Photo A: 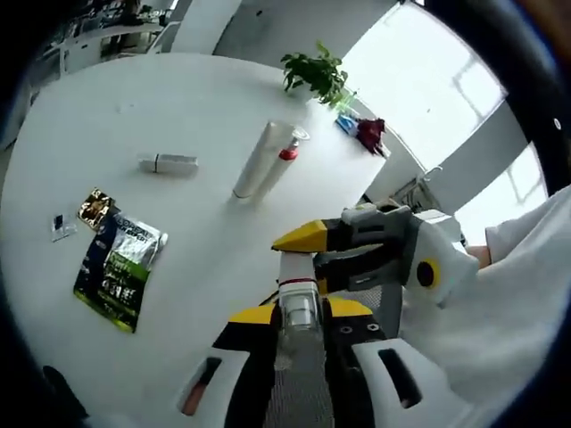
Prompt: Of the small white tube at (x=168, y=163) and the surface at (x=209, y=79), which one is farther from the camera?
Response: The surface at (x=209, y=79).

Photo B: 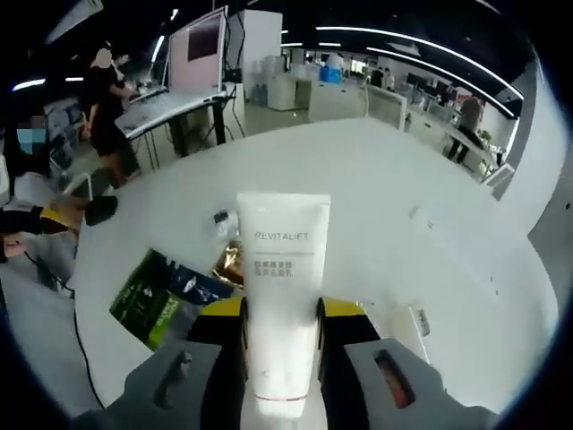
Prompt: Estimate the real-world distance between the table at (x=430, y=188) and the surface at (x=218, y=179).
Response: Approximately 50 cm.

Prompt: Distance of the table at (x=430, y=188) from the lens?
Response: Approximately 38 cm.

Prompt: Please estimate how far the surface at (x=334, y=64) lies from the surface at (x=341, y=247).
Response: Approximately 425 cm.

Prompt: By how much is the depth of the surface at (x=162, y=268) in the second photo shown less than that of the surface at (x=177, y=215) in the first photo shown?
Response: 7 cm.

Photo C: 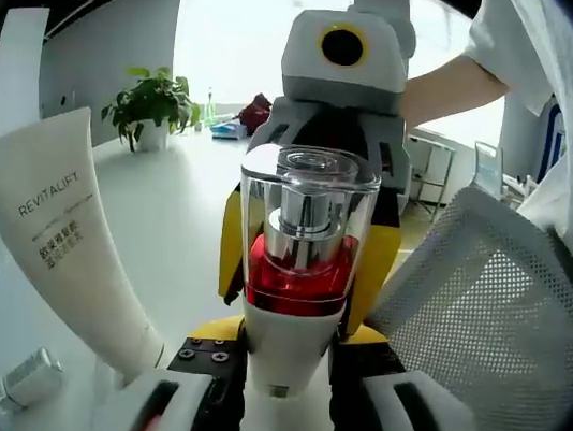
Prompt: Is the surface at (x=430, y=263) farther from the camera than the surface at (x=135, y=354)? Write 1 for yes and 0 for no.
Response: 1

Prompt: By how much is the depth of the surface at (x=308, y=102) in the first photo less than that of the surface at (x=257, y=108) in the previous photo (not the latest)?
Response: 229 cm.

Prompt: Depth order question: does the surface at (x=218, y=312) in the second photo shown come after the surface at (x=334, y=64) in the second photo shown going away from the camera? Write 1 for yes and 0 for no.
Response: 0

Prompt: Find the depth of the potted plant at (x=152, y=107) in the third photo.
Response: Approximately 64 cm.

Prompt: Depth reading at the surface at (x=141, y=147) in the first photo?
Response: Approximately 29 cm.

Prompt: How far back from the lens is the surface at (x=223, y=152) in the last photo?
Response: Approximately 71 cm.

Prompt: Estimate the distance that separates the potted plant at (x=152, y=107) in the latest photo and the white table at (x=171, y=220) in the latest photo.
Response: Approximately 58 cm.

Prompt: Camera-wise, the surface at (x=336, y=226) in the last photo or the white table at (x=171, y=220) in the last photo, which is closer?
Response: The surface at (x=336, y=226) in the last photo.

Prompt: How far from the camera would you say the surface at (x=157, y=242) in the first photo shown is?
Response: Approximately 23 cm.

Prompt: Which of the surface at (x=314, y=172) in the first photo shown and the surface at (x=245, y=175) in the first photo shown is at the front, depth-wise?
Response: The surface at (x=245, y=175) in the first photo shown.

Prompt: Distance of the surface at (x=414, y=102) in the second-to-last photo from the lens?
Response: Approximately 325 cm.

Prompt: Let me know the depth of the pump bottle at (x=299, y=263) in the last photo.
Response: Approximately 7 cm.

